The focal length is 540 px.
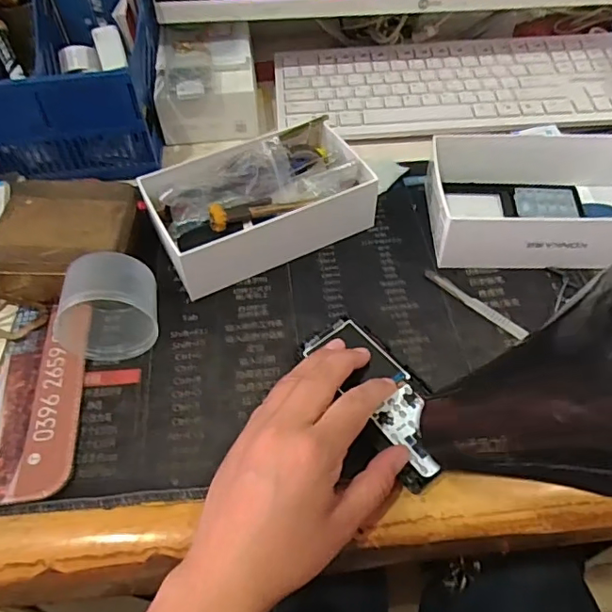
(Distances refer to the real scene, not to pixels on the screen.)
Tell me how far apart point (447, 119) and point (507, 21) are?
0.181 meters

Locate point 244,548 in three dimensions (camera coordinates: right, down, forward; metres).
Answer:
(-0.031, 0.121, 0.270)

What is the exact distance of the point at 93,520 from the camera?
0.323 meters

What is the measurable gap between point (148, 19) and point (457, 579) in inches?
24.98

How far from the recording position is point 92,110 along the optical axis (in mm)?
461

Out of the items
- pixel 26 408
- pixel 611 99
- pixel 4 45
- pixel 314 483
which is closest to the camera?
pixel 314 483

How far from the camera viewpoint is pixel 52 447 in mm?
343

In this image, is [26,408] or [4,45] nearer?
[26,408]

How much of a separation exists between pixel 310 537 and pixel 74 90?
0.392 metres

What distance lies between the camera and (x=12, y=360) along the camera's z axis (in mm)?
383

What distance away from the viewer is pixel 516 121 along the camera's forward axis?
526mm

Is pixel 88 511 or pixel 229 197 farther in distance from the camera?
pixel 229 197

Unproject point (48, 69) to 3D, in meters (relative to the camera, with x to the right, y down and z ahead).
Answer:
(-0.228, -0.209, 0.478)

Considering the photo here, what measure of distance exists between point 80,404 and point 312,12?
16.08 inches

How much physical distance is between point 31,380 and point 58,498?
88 millimetres

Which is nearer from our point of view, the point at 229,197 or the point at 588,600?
the point at 229,197

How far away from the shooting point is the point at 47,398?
1.193 feet

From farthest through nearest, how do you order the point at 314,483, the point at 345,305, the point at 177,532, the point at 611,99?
the point at 611,99 → the point at 345,305 → the point at 177,532 → the point at 314,483

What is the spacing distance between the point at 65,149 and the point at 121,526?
0.332 metres

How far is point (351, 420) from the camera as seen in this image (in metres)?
0.301

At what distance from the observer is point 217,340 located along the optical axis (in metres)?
0.397

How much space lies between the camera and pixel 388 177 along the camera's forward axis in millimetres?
491

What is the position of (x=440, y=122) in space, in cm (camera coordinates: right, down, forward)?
(13.1, -17.8, 52.6)
